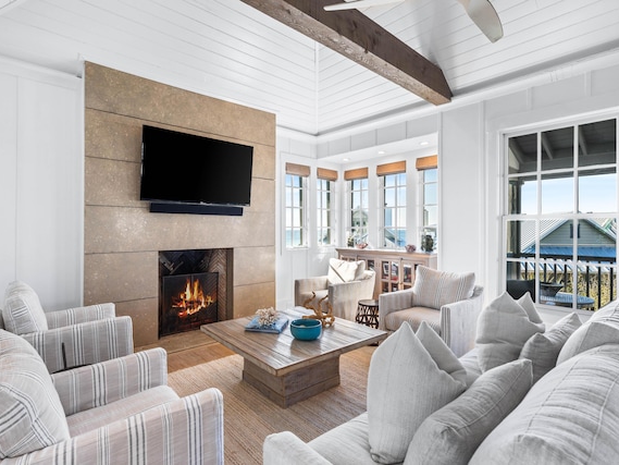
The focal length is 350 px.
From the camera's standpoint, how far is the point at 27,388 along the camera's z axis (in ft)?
3.51

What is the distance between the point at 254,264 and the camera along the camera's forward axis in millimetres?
4401

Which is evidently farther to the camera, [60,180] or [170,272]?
[170,272]

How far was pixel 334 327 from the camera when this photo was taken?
9.61 ft

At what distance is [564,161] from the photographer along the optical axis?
339 centimetres

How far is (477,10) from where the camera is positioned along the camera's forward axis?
6.58 feet

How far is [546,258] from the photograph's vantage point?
138 inches

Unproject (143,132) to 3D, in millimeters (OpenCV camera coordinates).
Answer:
(-1595, -957, 3329)

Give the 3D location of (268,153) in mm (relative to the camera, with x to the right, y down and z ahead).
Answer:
(-538, -1024, 4534)

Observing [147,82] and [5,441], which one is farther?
[147,82]

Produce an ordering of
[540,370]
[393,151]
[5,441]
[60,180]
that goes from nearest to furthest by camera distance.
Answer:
[5,441] < [540,370] < [60,180] < [393,151]

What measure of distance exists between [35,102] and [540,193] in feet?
15.8

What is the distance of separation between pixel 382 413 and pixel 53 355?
6.67ft

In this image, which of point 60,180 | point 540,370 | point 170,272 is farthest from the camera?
point 170,272

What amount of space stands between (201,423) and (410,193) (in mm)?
4476

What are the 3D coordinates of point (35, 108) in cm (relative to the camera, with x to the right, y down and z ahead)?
(-244, -110, 307)

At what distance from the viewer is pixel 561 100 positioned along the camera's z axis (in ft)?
10.8

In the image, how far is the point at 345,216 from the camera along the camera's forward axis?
20.0 feet

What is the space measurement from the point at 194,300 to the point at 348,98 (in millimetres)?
3060

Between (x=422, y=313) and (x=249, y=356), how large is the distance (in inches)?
72.6

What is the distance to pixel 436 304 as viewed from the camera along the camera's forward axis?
356cm

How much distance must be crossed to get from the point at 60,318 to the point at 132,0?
2458 millimetres
